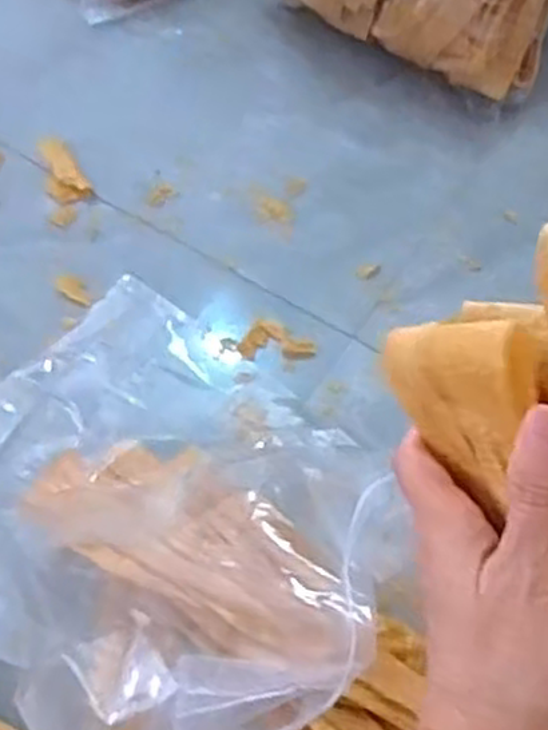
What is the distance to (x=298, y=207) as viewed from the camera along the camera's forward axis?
0.967m

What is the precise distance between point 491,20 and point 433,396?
67.3 cm

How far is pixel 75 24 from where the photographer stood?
1099mm

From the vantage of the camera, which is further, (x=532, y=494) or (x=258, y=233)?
(x=258, y=233)

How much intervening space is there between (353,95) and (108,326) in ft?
1.236

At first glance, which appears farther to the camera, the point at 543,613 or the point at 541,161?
the point at 541,161

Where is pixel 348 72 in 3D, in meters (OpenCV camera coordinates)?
(0.083, -0.327, 1.020)

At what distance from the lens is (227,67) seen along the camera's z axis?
104.3 cm

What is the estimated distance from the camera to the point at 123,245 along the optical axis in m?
0.946

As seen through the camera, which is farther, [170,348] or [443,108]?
[443,108]

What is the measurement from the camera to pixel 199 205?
970mm

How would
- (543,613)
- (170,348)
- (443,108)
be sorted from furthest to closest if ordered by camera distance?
(443,108)
(170,348)
(543,613)

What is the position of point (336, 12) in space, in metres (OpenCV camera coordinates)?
(0.065, -0.368, 0.949)

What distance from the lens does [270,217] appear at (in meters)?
0.963

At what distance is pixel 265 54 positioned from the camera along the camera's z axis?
3.427ft

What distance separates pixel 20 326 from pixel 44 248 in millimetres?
95

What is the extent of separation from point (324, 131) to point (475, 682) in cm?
79.0

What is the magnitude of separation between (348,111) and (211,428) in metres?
0.402

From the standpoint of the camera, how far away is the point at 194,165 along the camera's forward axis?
0.989m

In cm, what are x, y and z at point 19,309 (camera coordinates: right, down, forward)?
(-24.7, -5.6, 91.3)

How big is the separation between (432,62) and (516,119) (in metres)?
0.114

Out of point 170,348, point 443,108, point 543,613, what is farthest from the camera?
point 443,108

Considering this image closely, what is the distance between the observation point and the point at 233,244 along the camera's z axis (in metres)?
0.948
